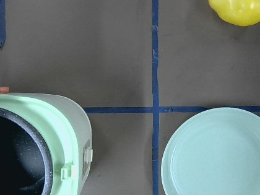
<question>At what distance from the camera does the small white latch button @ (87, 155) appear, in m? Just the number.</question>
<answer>0.376</answer>
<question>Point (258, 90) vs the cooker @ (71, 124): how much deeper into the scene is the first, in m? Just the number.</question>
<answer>0.148</answer>
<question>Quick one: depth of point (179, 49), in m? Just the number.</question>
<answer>0.463</answer>
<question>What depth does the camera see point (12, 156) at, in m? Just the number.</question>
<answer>0.422</answer>
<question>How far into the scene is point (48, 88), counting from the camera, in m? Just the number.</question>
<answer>0.472</answer>
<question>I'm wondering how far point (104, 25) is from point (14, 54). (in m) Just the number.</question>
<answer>0.151</answer>
